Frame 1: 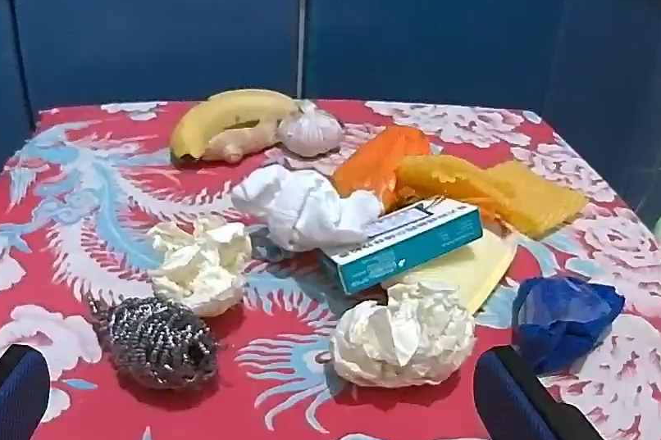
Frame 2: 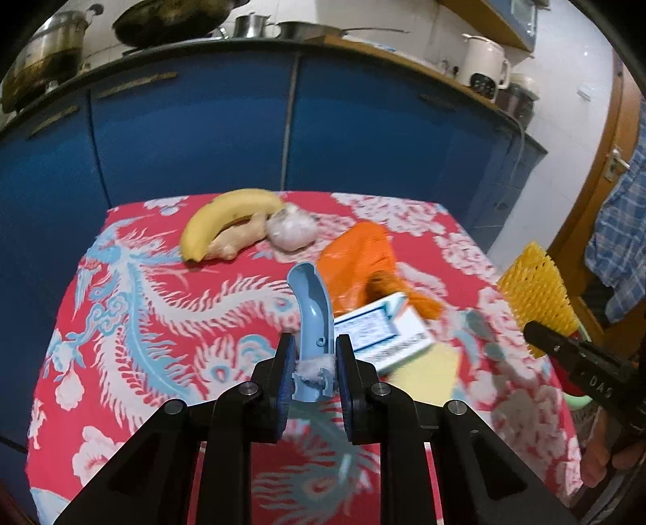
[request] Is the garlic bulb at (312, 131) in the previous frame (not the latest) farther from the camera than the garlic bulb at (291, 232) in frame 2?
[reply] Yes.
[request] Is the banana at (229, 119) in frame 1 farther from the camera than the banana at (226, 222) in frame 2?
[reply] Yes.
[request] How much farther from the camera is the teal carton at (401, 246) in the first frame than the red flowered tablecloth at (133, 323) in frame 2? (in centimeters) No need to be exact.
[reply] 9
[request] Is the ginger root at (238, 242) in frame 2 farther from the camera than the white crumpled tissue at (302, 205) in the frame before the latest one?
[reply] No.
